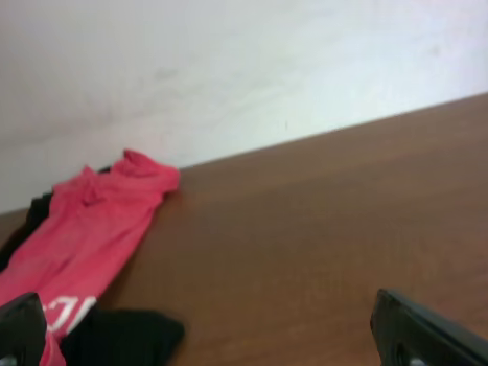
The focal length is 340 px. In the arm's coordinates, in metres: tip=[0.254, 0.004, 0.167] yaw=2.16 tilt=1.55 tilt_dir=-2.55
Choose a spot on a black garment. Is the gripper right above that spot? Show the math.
Black garment: pixel (120, 344)
Going straight down, the gripper lands: below the image
Error right in the image ~ -0.118 m
Error up in the image ~ 0.129 m
Image right, in the arm's axes = (cos(yaw), sin(yaw)) = (cos(2.16), sin(2.16)) = (-0.556, 0.831)
Image up, in the arm's axes = (-sin(yaw), cos(yaw)) = (-0.831, -0.556)
Move = error right * image right + error up * image up = -0.118 * (-0.556, 0.831) + 0.129 * (-0.831, -0.556) = (-0.042, -0.170) m
Goal = tip + move = (0.254, 0.004) + (-0.042, -0.170) = (0.212, -0.166) m
Length of the move = sqrt((-0.042)**2 + (-0.170)**2) = 0.175 m
Lined up (within 0.02 m)? 0.175 >= 0.02, so no
